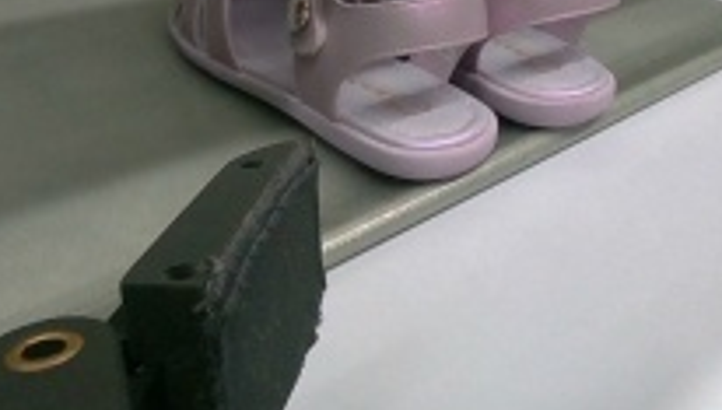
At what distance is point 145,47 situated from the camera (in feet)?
1.092

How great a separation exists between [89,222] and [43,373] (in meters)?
0.188

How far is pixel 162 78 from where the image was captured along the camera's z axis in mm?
314

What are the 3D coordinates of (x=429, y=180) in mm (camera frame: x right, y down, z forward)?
(24, -8, 256)

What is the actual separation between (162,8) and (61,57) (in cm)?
5.5

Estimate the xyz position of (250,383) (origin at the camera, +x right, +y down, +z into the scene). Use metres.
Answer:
(-0.011, 0.018, 0.084)

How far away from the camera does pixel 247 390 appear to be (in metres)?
0.083

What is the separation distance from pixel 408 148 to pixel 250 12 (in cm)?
10.5

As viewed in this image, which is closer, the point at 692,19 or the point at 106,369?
the point at 106,369

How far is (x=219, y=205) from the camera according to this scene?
0.088m

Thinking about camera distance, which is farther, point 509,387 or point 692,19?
point 692,19

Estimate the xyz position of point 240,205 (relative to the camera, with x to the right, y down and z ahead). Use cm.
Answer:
(-1.3, 0.0, 8.7)

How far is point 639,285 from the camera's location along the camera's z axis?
0.236m

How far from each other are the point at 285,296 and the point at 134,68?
0.819 ft

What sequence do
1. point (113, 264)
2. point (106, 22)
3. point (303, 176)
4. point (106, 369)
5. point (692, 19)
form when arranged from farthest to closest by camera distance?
1. point (692, 19)
2. point (106, 22)
3. point (113, 264)
4. point (303, 176)
5. point (106, 369)

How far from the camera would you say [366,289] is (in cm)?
23.4

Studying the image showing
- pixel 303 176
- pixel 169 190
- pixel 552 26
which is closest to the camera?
pixel 303 176

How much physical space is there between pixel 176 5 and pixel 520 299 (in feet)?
0.653

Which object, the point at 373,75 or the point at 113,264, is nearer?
the point at 113,264

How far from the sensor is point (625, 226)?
259 millimetres

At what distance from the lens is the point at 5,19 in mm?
343

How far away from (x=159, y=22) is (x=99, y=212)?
0.127 m

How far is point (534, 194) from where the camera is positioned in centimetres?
27.0
